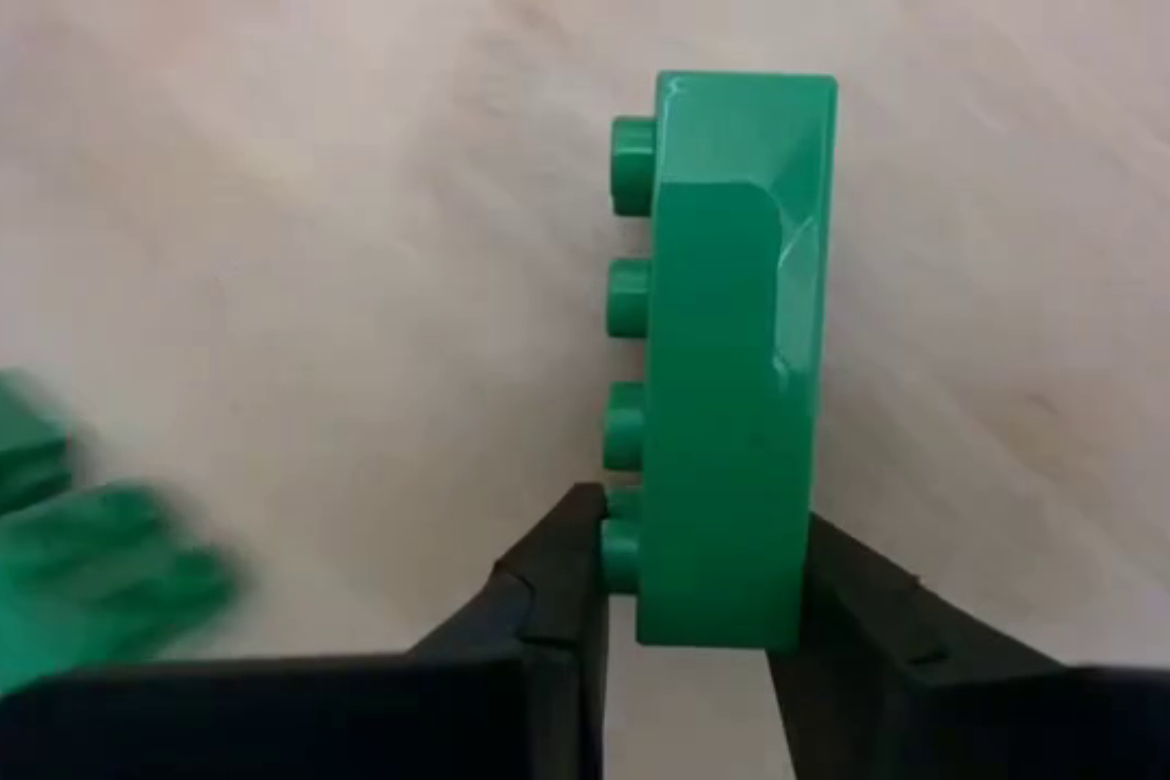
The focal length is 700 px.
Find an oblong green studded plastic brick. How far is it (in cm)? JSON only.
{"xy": [735, 137], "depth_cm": 7.2}
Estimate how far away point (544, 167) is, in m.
0.11
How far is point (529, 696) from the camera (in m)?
0.04
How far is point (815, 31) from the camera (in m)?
0.10
